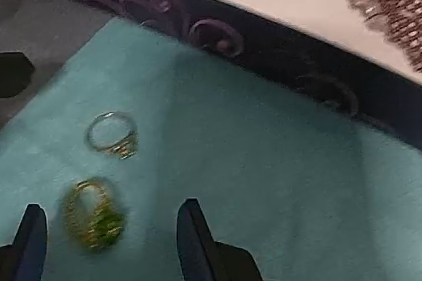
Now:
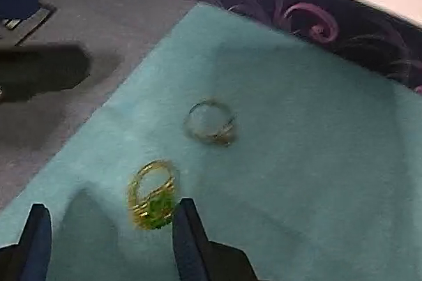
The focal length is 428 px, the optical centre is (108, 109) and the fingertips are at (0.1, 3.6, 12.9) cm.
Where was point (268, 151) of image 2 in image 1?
[165, 164]
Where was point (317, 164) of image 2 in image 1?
[213, 178]
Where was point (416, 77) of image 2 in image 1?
[324, 90]
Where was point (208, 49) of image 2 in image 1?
[114, 65]
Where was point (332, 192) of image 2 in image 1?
[228, 205]
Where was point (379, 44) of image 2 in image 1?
[285, 58]
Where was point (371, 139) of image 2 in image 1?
[272, 153]
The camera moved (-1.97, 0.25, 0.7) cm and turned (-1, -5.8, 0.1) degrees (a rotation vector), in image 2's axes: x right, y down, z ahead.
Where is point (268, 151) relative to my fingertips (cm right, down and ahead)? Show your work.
Same point in image 1: (165, 164)
Lens distortion: too large to triangulate
Depth ≈ 13.7 cm
Right of the camera ≈ 5.4 cm
Down from the camera ≈ 1.4 cm
From the fingertips = (right, down, depth) - fingertips = (5.4, 1.4, 13.7) - (0.1, 3.6, 12.9) = (5.3, -2.2, 0.8) cm
Would the fingertips close on that exact spot? no
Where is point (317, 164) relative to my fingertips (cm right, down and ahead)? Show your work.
Same point in image 1: (213, 178)
Lens distortion: too large to triangulate
Depth ≈ 12.9 cm
Right of the camera ≈ 6.9 cm
Down from the camera ≈ 1.8 cm
From the fingertips = (right, down, depth) - fingertips = (6.9, 1.8, 12.9) - (0.1, 3.6, 12.9) = (6.8, -1.8, 0.0) cm
Would the fingertips close on that exact spot? no
